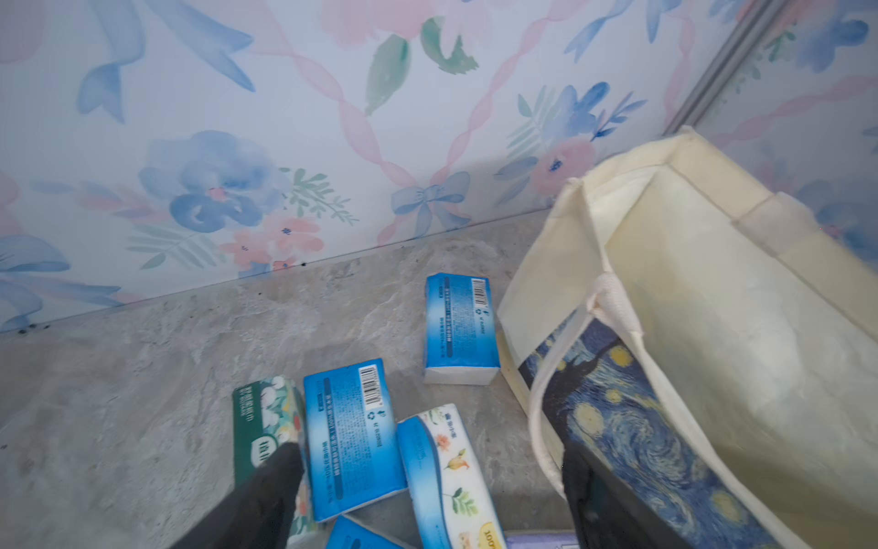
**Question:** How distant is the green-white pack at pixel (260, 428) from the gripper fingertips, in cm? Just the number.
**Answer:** 27.1

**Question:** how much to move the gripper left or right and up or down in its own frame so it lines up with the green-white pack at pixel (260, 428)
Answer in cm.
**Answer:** left by 16.4 / down by 16.4

